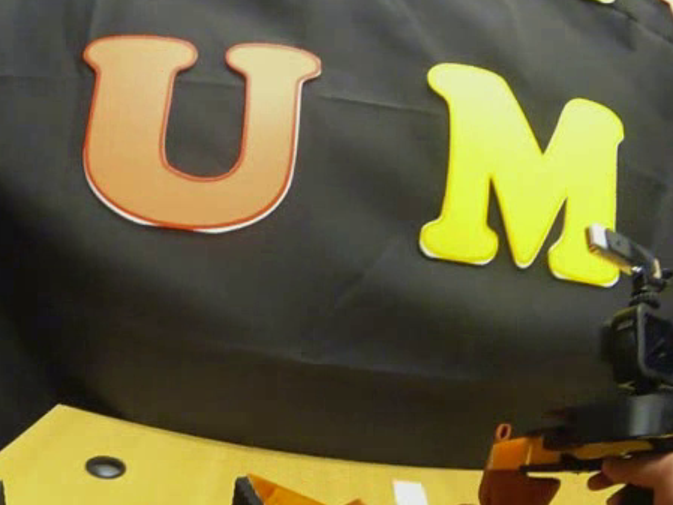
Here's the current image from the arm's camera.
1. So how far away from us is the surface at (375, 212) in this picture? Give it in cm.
~63.7 cm.
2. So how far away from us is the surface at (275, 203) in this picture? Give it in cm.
~61.1 cm.
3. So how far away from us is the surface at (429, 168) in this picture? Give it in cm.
~64.7 cm.
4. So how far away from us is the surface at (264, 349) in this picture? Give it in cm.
~62.6 cm.
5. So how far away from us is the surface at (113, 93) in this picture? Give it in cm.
~57.0 cm.
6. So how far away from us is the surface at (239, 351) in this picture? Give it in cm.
~62.2 cm.
